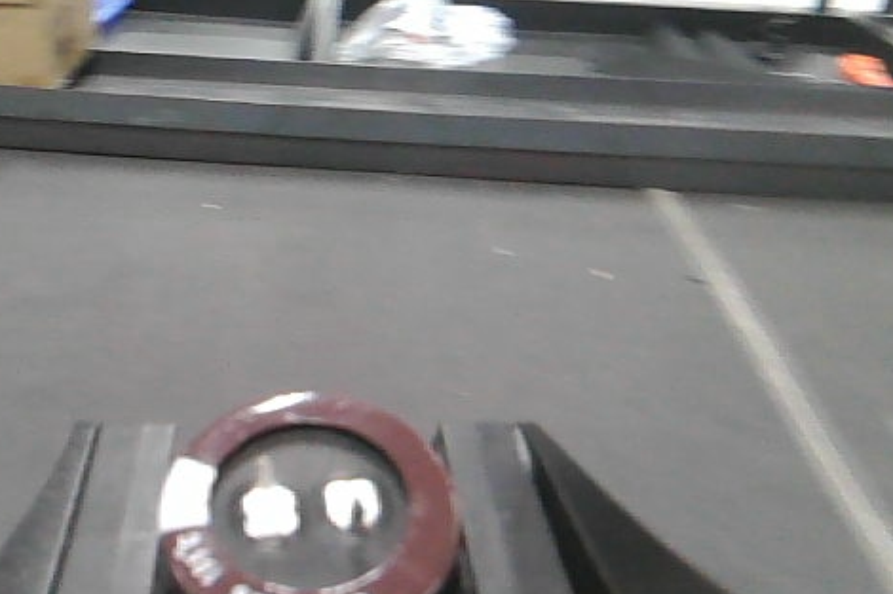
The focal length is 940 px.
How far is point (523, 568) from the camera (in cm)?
8.6
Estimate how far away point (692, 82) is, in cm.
128.0
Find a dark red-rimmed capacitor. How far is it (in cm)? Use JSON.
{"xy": [308, 515], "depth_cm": 9.2}
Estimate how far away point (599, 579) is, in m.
0.08
